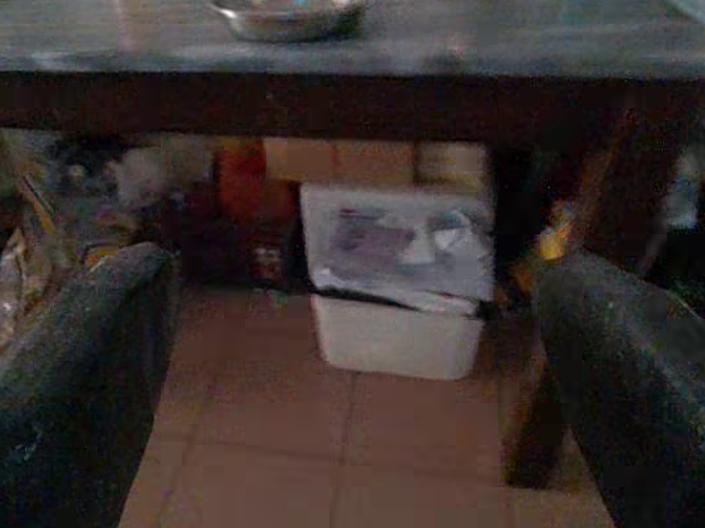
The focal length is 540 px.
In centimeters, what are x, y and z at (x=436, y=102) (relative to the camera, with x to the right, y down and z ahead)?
(7.3, -14.2, 45.9)

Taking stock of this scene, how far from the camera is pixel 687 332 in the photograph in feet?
0.235

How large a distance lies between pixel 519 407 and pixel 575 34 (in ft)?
1.763

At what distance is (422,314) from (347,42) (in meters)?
0.545

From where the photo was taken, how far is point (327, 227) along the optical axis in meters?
0.995

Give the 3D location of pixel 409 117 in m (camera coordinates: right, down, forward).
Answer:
(0.050, -0.132, 0.474)

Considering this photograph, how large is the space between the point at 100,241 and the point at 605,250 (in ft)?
3.173

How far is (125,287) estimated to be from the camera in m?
0.076

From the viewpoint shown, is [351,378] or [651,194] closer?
[651,194]

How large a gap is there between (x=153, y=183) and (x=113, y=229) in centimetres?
13.2

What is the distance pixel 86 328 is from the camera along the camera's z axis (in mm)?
67

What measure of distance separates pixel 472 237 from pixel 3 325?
3.282 ft

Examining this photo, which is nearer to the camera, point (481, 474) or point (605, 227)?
point (605, 227)

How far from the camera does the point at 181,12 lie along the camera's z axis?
0.546 m

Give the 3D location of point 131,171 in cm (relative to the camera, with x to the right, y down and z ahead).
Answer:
(-48.3, -20.3, 112.7)

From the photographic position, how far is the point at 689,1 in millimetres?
518

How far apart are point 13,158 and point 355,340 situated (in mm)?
827

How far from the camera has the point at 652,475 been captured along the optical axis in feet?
0.227

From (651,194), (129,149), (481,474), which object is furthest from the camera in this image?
(129,149)

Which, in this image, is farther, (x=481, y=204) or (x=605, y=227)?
(x=481, y=204)

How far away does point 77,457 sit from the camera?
0.203ft

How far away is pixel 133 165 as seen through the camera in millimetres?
1134

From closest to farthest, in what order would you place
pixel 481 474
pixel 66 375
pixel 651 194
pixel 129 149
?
pixel 66 375
pixel 651 194
pixel 481 474
pixel 129 149
